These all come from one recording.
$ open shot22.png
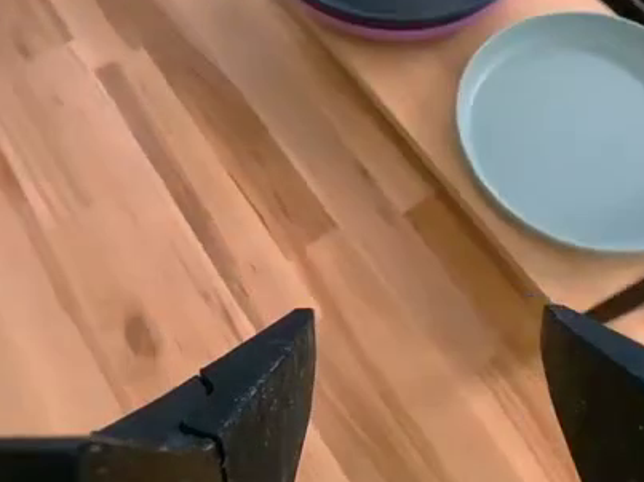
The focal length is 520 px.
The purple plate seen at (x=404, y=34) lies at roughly 14.3 inches from the camera.
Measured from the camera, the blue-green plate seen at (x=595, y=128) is 13.3 inches away.
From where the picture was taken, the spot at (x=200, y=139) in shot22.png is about 16.4 inches away.
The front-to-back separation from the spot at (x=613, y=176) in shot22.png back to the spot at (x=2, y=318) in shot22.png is 2.0 inches.
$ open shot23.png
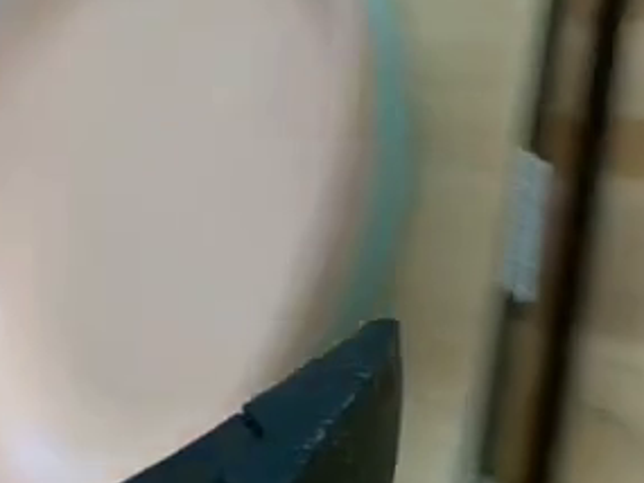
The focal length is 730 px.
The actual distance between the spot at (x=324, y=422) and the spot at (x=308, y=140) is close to 5.3 inches.
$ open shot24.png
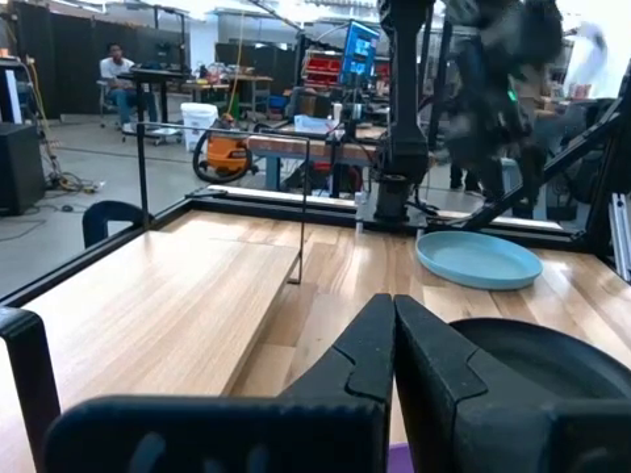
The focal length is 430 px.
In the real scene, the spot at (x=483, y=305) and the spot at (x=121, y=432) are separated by 21.1 inches, point to point.
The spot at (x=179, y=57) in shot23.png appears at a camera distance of 9.5 inches.
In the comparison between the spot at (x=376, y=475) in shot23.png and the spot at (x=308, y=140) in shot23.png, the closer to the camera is the spot at (x=376, y=475) in shot23.png.
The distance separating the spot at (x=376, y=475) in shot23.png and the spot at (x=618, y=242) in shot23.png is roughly 5.1 inches.
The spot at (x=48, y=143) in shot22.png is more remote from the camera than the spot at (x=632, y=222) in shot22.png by 4.6 inches.
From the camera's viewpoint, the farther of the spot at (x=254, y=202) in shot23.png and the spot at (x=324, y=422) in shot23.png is the spot at (x=254, y=202) in shot23.png.
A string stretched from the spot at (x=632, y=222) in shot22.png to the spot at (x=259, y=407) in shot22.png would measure 12.5 inches.
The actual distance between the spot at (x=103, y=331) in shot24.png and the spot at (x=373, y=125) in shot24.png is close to 76.3 inches.
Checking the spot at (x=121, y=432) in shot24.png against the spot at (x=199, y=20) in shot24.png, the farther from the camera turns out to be the spot at (x=199, y=20) in shot24.png.
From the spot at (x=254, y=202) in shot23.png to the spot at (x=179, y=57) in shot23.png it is 2.4 inches.
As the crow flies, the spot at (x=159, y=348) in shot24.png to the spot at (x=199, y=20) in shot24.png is 201.3 inches.
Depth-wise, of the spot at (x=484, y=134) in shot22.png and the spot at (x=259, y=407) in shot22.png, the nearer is the spot at (x=259, y=407) in shot22.png.
